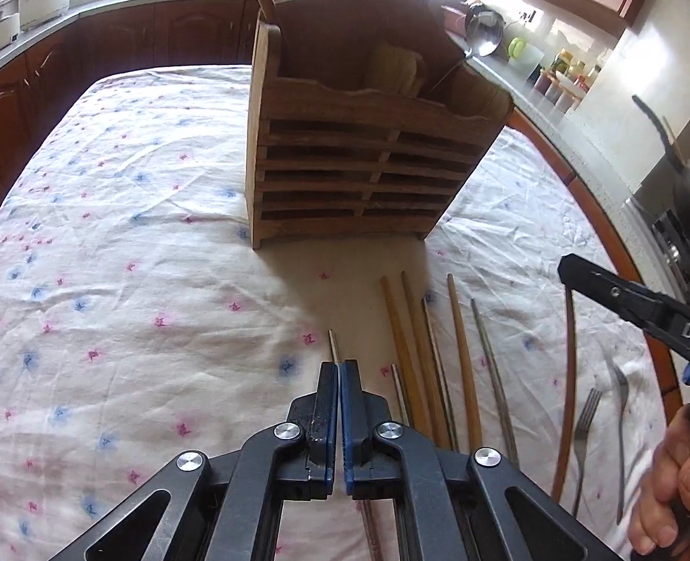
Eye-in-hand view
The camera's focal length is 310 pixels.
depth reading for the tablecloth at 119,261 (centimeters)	16.6
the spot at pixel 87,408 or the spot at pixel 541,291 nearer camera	spot at pixel 87,408
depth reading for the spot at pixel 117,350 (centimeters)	13.8
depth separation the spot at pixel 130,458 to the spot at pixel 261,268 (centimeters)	8.2
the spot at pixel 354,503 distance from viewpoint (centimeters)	13.2
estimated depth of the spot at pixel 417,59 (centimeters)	12.2
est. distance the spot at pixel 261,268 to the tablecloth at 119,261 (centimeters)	9.7
